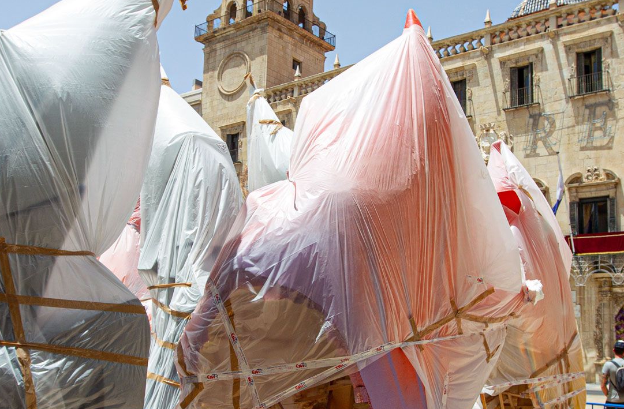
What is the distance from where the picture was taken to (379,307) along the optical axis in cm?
402

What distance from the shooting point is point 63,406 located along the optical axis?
137 inches

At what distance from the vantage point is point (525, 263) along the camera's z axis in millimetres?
6611

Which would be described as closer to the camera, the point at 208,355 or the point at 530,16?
the point at 208,355

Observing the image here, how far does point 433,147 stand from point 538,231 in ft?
9.40

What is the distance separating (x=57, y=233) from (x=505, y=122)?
24.3 meters

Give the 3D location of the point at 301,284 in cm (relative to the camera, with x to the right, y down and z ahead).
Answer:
(-6, 46, 400)

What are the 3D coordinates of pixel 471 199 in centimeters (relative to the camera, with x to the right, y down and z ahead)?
(109, -3, 479)

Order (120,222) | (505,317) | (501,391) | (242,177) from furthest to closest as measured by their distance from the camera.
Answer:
1. (242,177)
2. (501,391)
3. (505,317)
4. (120,222)

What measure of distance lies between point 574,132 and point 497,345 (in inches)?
840

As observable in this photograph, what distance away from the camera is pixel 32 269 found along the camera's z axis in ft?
11.8

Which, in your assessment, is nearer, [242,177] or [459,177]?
[459,177]

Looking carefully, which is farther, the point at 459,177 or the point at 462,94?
the point at 462,94

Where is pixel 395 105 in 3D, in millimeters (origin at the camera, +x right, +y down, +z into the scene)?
(538, -638, 4572)

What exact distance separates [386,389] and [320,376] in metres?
0.39

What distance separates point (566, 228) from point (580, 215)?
654mm

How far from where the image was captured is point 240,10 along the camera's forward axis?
115 ft

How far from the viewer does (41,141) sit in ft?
12.3

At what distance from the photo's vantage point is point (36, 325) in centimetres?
353

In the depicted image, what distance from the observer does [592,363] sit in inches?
912

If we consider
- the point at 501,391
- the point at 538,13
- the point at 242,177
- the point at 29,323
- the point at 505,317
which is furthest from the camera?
the point at 242,177

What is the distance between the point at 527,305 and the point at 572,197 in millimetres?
20522

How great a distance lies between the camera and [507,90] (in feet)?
86.1
